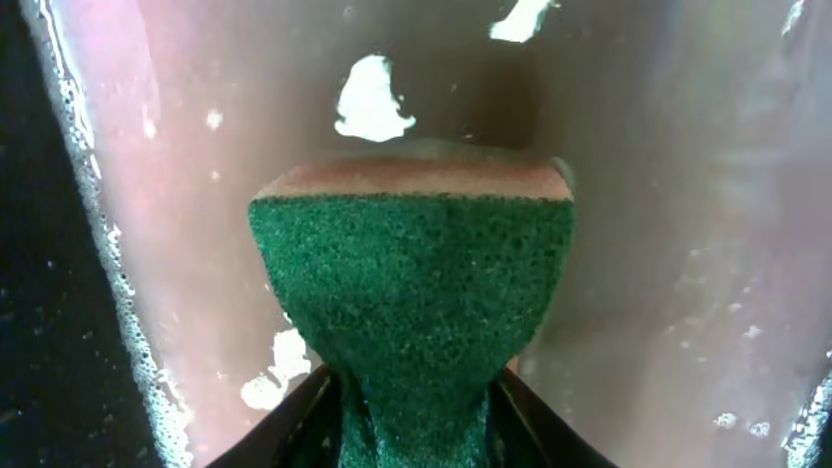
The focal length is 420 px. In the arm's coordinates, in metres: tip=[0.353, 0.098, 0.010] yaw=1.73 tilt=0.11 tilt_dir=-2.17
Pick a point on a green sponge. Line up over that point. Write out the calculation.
Green sponge: at (410, 278)
Where the gripper would land: (411, 387)
Gap right in the picture: about 0.001 m
Gap up in the picture: about 0.031 m
Picture right, in the arm's axes = (cos(yaw), sin(yaw)) = (cos(1.73), sin(1.73)) = (-0.159, 0.987)
Picture up, in the arm's axes = (-sin(yaw), cos(yaw)) = (-0.987, -0.159)
Move = gap right * picture right + gap up * picture up = 0.001 * (-0.159, 0.987) + 0.031 * (-0.987, -0.159) = (-0.031, -0.004) m
Target = tip + move = (0.353, 0.098) + (-0.031, -0.004) = (0.322, 0.094) m
Distance to move = sqrt((-0.031)^2 + (-0.004)^2) = 0.031 m
Lined up to begin with (within 0.02 m)? 0.031 >= 0.02, so no
